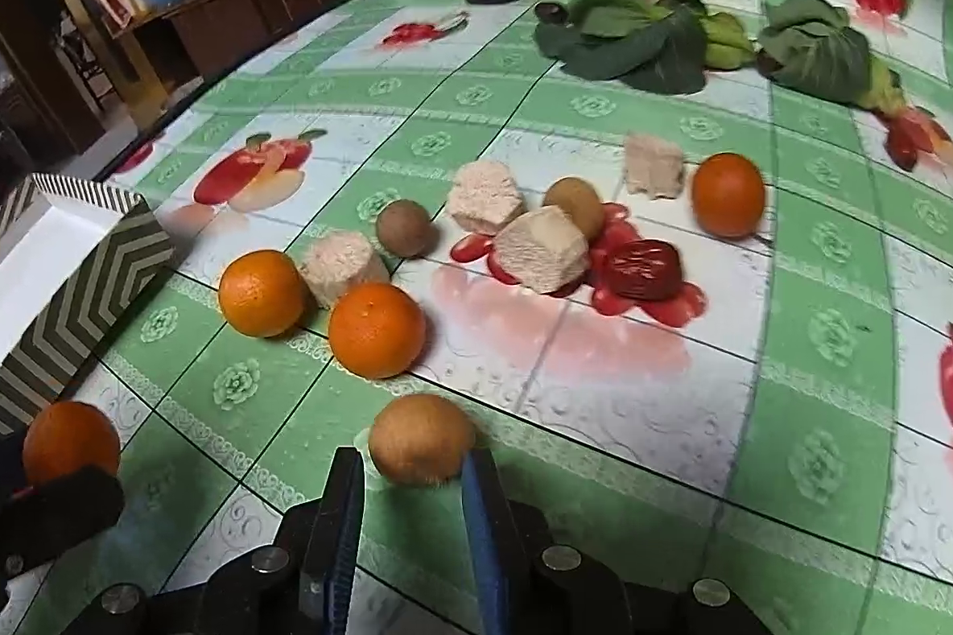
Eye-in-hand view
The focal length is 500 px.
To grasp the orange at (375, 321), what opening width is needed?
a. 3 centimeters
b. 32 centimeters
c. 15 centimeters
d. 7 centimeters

a. 3 centimeters

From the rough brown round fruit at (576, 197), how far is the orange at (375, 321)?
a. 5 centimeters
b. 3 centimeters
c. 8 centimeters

c. 8 centimeters

